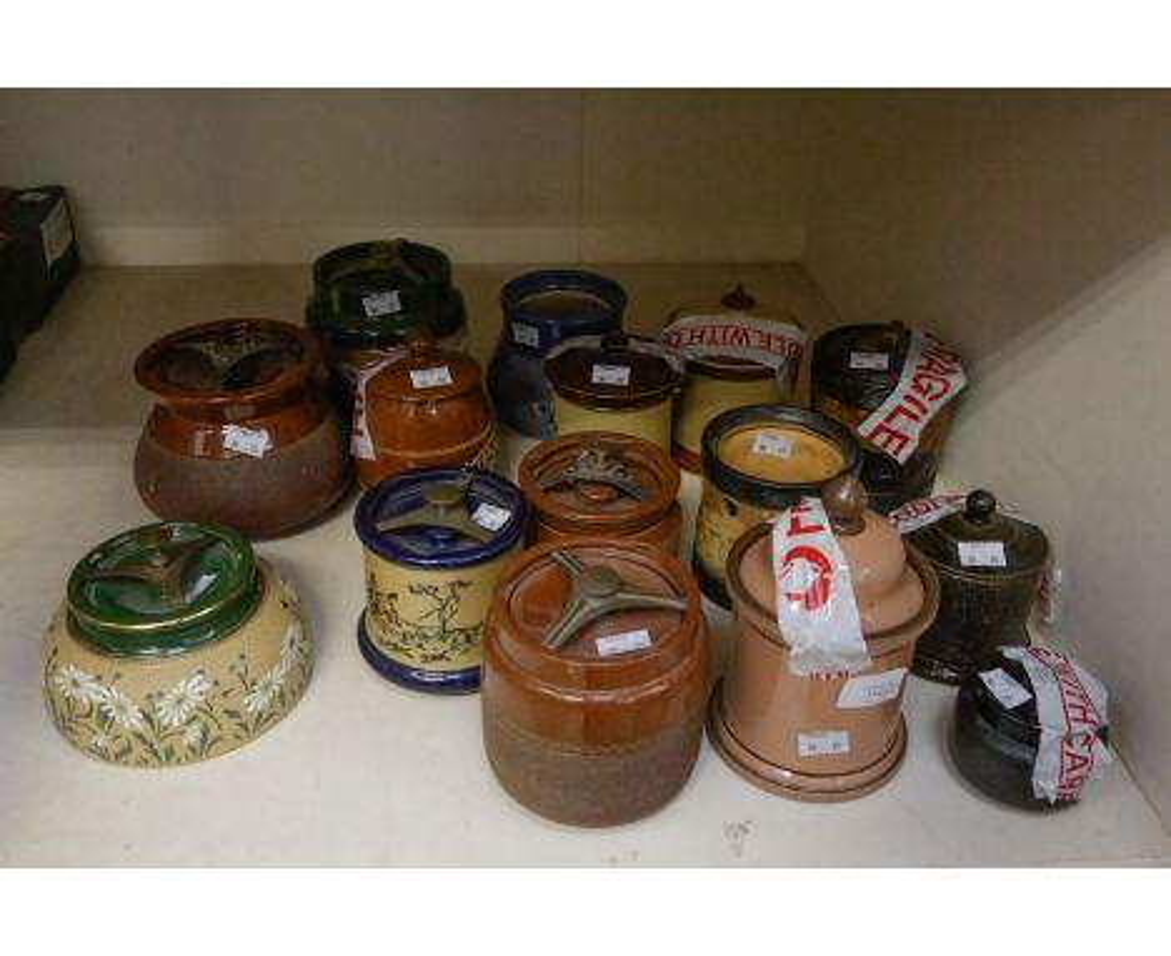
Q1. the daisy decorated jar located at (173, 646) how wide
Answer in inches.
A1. 6.0 inches

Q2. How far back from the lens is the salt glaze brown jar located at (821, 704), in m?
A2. 0.966 metres

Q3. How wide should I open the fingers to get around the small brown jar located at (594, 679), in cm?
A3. 12.0 centimetres

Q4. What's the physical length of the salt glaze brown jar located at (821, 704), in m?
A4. 0.178 metres

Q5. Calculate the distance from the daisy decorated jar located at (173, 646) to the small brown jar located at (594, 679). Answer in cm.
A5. 24.1 centimetres

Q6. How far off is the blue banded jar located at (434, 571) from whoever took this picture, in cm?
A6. 101.3 centimetres

